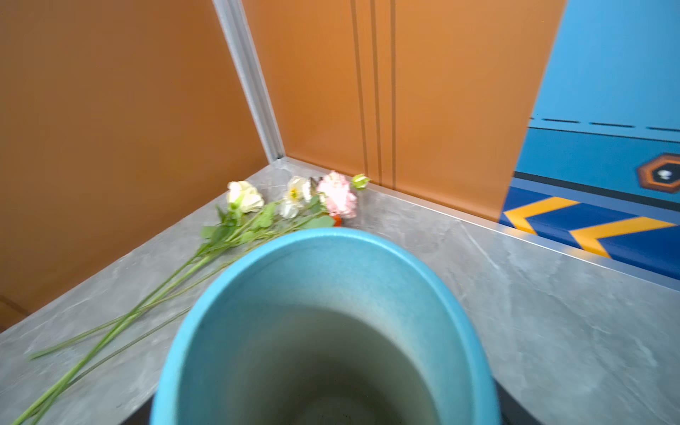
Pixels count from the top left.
**Question:** am i right that pixel x=114, y=64 is further from camera than pixel x=545, y=216
(Y/N)
**Answer:** Y

**Question:** Which is nearer to the camera, would you say: pixel x=158, y=352 or pixel x=256, y=50?
**Answer:** pixel x=158, y=352

**Question:** How far back from the lens is pixel x=86, y=408? Answer in mm.
**Answer:** 285 millimetres

